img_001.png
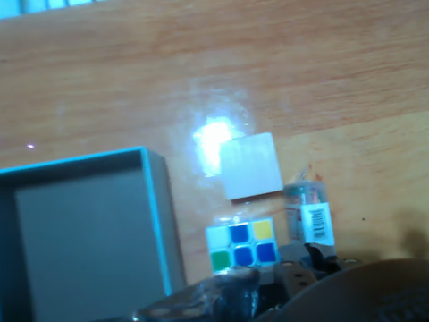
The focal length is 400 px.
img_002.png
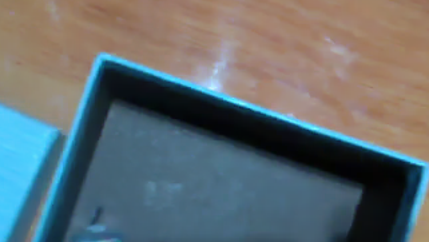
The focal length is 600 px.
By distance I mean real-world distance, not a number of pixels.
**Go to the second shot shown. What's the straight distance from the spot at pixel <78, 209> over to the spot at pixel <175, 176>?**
About 5.2 cm.

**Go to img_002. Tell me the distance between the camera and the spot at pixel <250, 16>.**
About 31.9 cm.

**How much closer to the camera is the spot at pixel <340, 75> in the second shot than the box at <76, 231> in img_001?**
7.4 cm.

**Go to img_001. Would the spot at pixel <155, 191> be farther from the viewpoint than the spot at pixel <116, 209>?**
No.

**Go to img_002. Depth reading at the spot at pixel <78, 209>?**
About 29.6 cm.

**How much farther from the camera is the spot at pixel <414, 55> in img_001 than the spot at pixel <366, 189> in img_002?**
7.9 cm.

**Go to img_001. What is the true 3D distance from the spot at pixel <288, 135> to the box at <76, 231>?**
About 22.2 cm.

